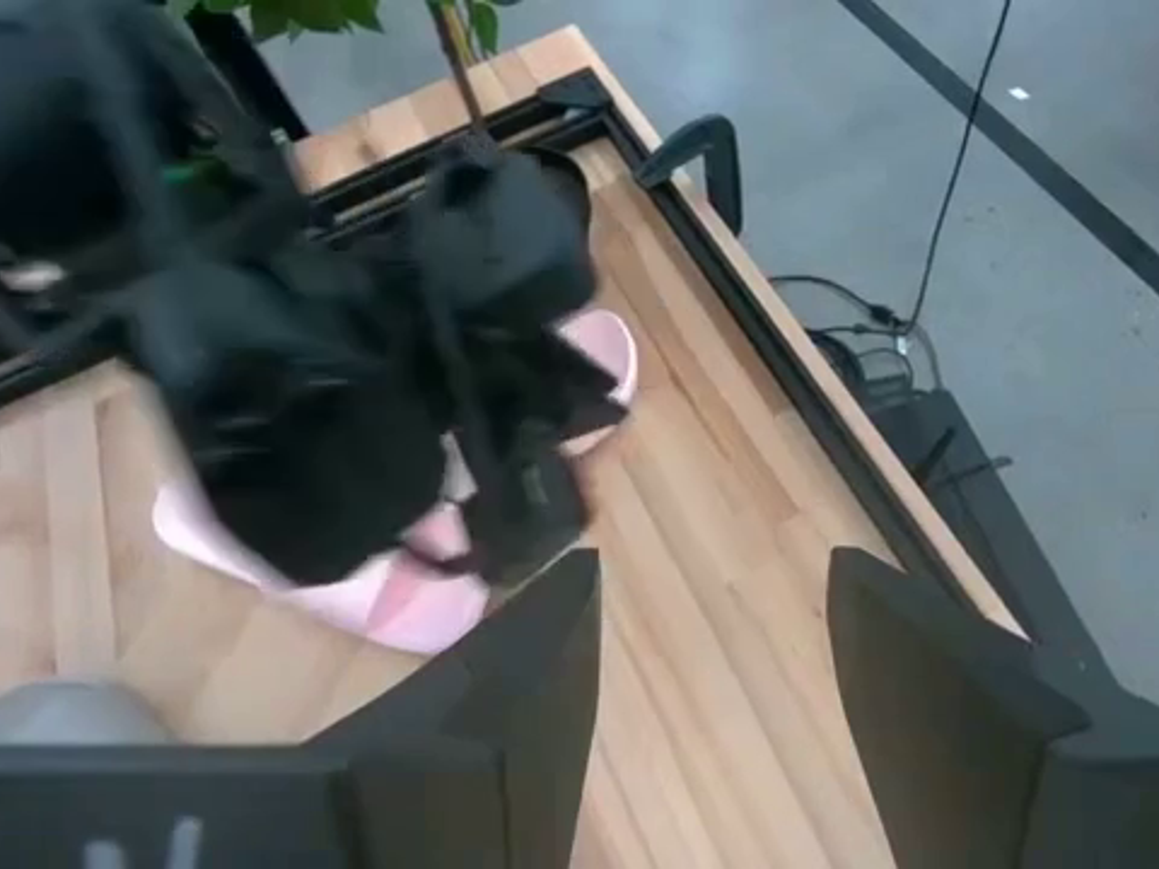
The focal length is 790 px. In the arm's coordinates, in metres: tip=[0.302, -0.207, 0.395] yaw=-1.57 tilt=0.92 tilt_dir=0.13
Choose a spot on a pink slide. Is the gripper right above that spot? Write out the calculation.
Pink slide: pixel (411, 607)
Where the gripper would land: (784, 831)
Offset right in the image ≈ -0.216 m
Offset up in the image ≈ 0.120 m
Image right, in the arm's axes = (cos(yaw), sin(yaw)) = (cos(-1.57), sin(-1.57)) = (0.001, -1.000)
Image up, in the arm's axes = (-sin(yaw), cos(yaw)) = (1.000, 0.001)
Move = offset right × image right + offset up × image up = -0.216 × (0.001, -1.000) + 0.120 × (1.000, 0.001) = (0.120, 0.216) m
New position = tip + move = (0.302, -0.207) + (0.120, 0.216) = (0.422, 0.009) m
Length of the move = √(0.120² + 0.216²) = 0.247 m
Lined up (within 0.02 m)? 0.247 ≥ 0.02, so no
